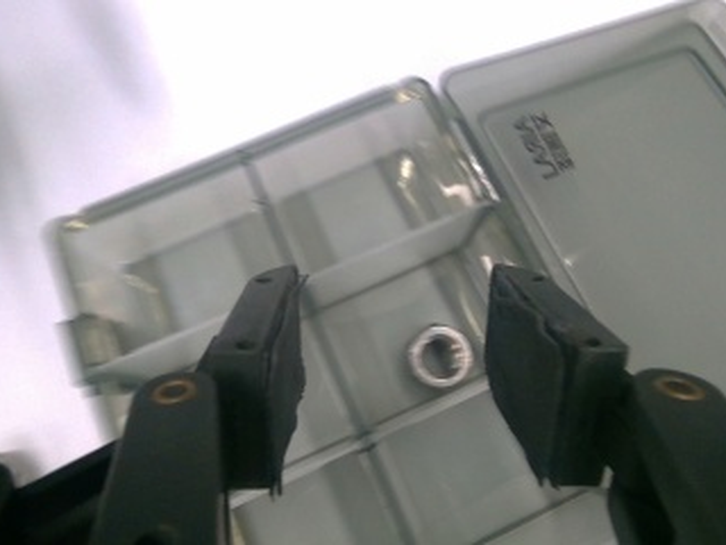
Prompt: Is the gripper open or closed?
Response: The gripper is open, with a wide gap between its two fingers.

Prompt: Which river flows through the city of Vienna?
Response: The Danube flows through Vienna.

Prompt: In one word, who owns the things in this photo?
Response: Unknown

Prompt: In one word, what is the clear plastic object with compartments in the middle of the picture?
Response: Box

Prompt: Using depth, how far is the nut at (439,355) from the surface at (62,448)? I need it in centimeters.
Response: approximately 14.0 centimeters

